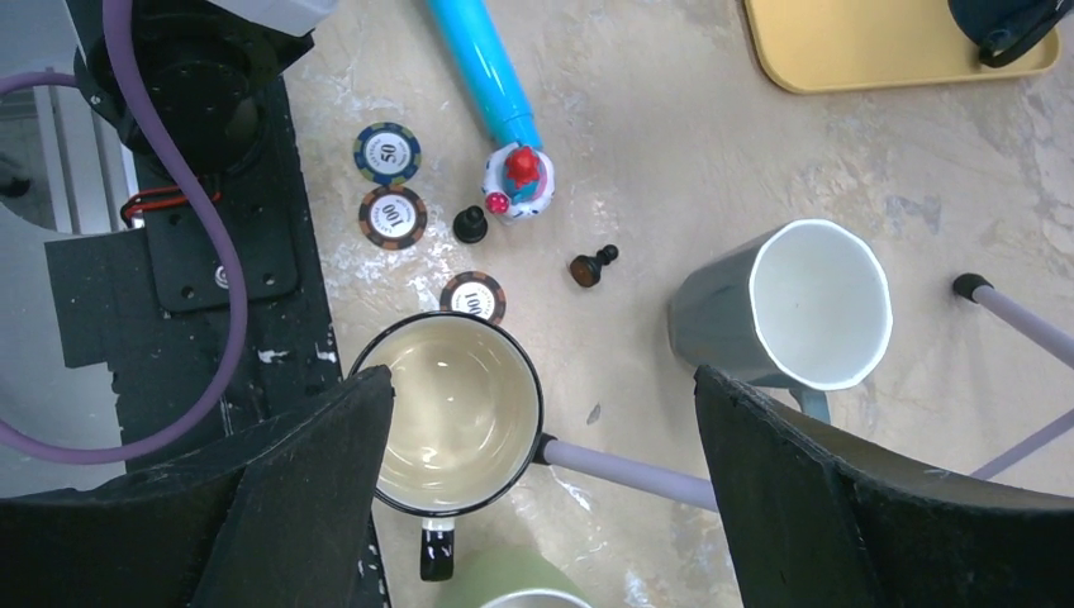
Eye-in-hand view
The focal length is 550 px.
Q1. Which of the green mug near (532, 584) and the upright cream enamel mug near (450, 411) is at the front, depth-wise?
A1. the green mug

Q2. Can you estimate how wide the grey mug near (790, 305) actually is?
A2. approximately 11.2 cm

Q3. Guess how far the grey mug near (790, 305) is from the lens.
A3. approximately 31.7 cm

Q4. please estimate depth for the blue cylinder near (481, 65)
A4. approximately 32.7 cm

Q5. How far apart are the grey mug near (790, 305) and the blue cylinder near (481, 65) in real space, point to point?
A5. approximately 23.0 cm

